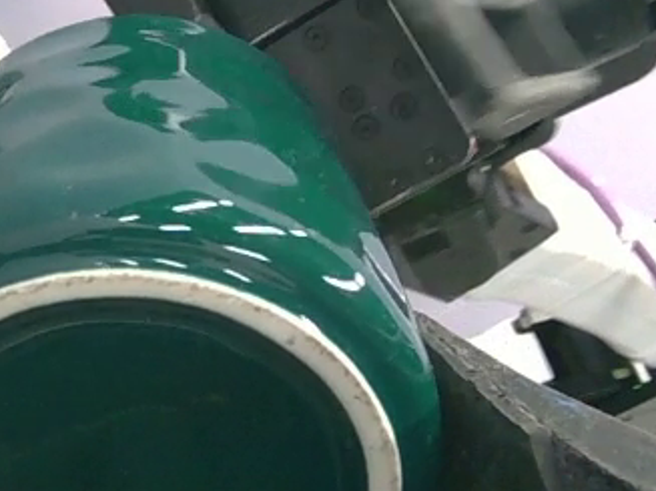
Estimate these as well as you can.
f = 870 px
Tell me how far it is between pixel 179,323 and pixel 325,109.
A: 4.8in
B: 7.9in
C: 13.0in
A
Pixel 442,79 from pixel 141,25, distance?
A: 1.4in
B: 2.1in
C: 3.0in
C
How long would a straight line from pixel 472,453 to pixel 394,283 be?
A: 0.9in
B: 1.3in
A
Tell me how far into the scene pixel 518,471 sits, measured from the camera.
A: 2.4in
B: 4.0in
B
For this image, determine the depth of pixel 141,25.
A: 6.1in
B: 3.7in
A
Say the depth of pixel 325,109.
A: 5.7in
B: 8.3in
B
